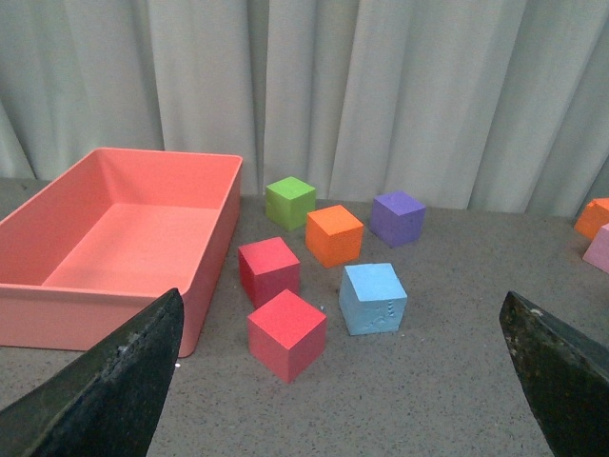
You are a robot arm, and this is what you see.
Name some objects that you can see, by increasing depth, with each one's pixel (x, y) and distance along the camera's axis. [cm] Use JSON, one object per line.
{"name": "pink cube", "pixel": [287, 333], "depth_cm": 37.3}
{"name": "light blue cube", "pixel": [372, 298], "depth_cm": 42.1}
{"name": "pink cube", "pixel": [267, 268], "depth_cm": 45.3}
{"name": "orange cube", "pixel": [333, 234], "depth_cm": 52.1}
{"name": "purple cube", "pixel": [397, 218], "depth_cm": 57.7}
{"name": "pink cube", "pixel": [597, 254], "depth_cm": 59.4}
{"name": "green cube", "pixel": [288, 201], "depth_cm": 59.9}
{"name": "pink plastic bin", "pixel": [120, 229], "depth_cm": 60.1}
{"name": "orange cube", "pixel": [596, 214], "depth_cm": 65.0}

